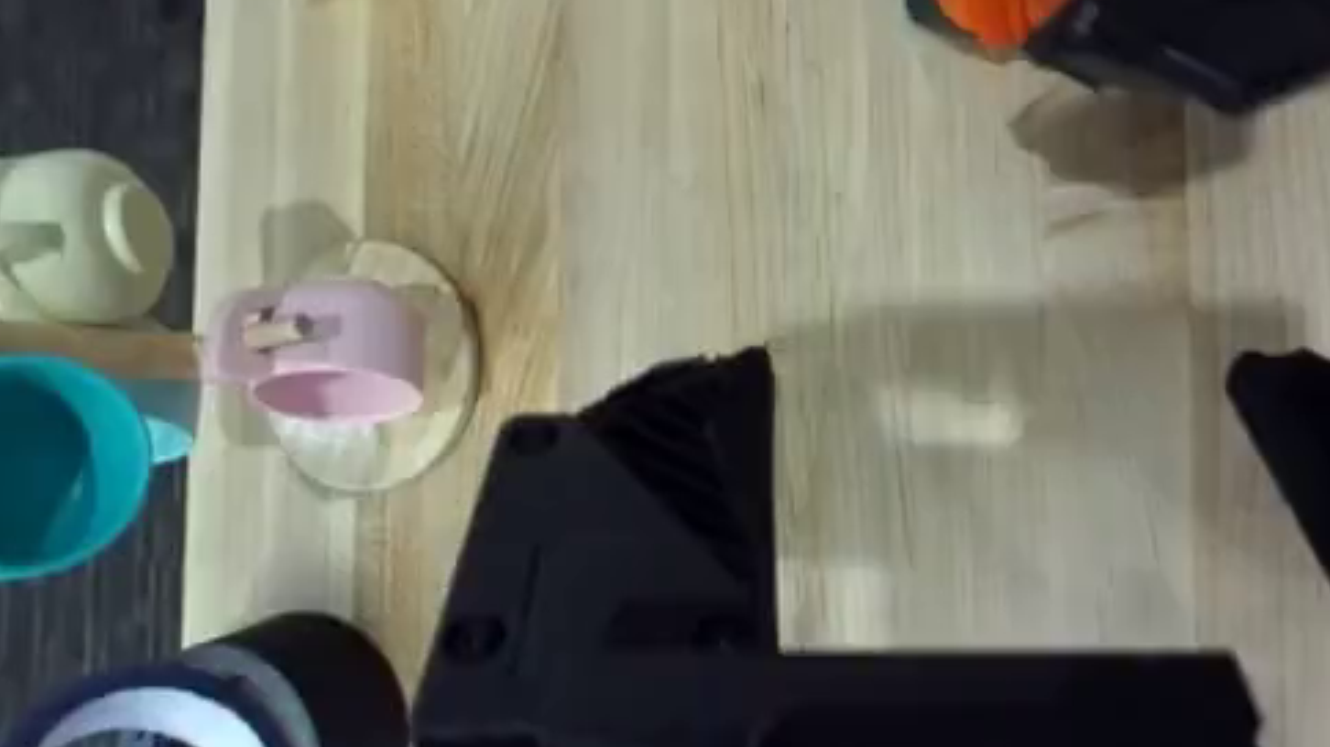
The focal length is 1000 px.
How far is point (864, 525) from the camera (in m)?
0.352
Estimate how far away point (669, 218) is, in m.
0.379
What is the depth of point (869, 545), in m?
0.351
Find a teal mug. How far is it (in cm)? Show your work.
Location: (31, 454)
Endpoints: (43, 358), (43, 572)
Span in pixels = 572 - 358 = 214 px
Real span ≈ 5.5 cm
Depth = focal length * real span / span in pixels = 1000 * 5.5 / 214 = 25.7 cm
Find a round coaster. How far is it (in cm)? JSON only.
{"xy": [355, 457], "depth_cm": 40.2}
